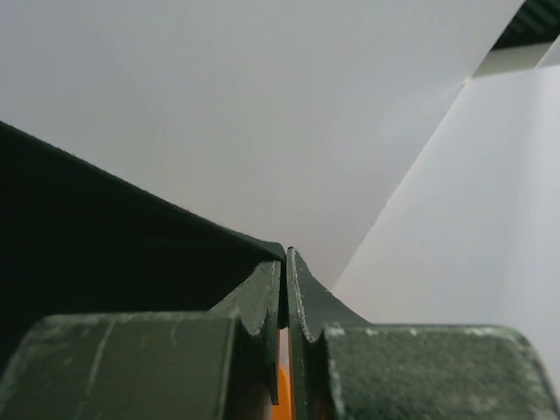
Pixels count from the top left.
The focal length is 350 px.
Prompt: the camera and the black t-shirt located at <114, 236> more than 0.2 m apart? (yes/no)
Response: no

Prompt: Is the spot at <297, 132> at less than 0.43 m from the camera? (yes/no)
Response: no

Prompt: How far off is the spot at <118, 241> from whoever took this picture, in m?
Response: Looks like 0.146 m.

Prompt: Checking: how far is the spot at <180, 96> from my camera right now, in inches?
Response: Around 20.8 in.

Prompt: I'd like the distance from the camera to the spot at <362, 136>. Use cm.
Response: I'd estimate 66.6 cm.

